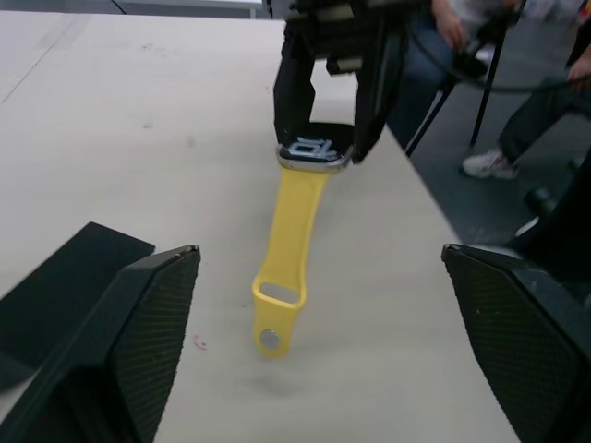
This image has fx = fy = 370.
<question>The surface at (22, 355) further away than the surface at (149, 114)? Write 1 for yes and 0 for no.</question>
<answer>0</answer>
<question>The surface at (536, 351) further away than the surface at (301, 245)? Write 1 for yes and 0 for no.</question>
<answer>0</answer>
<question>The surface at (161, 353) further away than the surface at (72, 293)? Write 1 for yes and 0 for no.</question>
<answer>0</answer>
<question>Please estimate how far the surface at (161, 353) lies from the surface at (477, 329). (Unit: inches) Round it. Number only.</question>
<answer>3</answer>
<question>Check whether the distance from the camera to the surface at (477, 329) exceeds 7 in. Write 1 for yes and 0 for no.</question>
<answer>0</answer>
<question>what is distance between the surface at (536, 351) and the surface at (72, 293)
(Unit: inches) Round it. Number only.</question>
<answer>9</answer>
